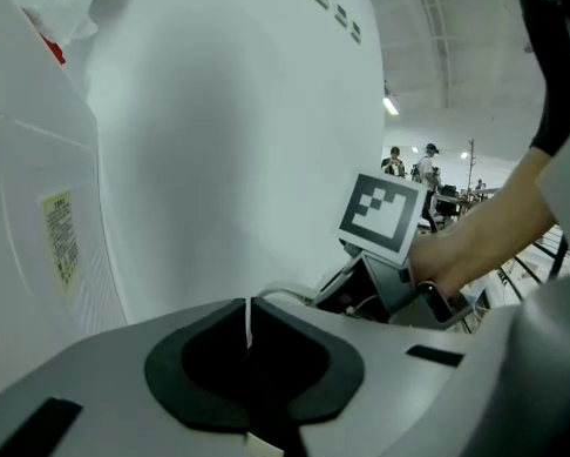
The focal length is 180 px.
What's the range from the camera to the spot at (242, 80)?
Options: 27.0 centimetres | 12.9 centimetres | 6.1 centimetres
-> 27.0 centimetres
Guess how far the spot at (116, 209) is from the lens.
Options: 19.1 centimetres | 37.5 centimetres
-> 19.1 centimetres
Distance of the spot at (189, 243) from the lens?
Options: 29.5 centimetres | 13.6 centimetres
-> 29.5 centimetres
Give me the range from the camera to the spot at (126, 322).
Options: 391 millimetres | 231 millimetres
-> 231 millimetres
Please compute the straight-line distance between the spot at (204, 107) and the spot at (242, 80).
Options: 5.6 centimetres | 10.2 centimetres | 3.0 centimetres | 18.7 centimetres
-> 10.2 centimetres
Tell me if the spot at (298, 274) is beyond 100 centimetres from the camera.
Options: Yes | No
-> No
